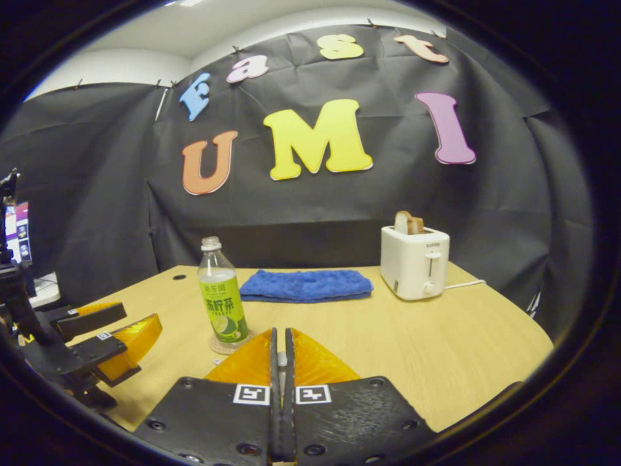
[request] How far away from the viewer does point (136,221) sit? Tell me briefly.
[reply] Roughly 36.7 inches.
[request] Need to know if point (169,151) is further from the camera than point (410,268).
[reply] Yes.
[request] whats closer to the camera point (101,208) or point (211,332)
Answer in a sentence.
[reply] Point (211,332) is closer to the camera.
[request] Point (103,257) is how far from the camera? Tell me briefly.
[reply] 27.8 inches or so.
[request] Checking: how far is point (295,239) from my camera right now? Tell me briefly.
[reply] Around 32.6 inches.
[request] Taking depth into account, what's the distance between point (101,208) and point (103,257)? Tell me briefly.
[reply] Close to 12.0 inches.
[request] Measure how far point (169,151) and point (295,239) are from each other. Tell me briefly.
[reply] Best guess: 37.1 inches.
